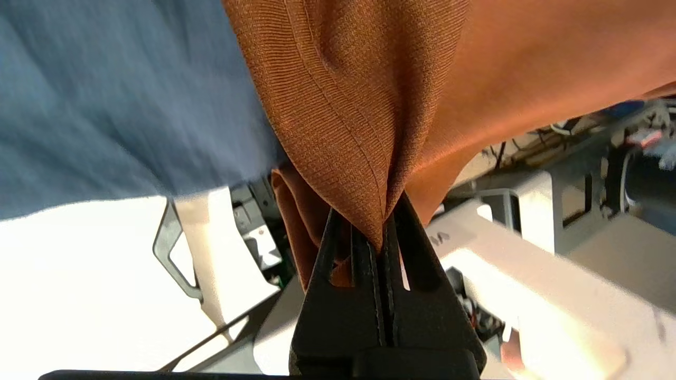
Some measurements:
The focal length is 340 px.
Along the camera's viewing axis, the spot at <216, 237> is 574 millimetres out.
From the viewpoint of this photo, the spot at <20, 77> is 117 millimetres away.
The estimated depth of the spot at <641, 342> from the camera is 199 millimetres.
Measured from the camera, the spot at <553, 233> is 407 millimetres away.
Measured from the camera, the spot at <548, 269> is 260 millimetres away.
The depth at the spot at <625, 153> is 399 millimetres.
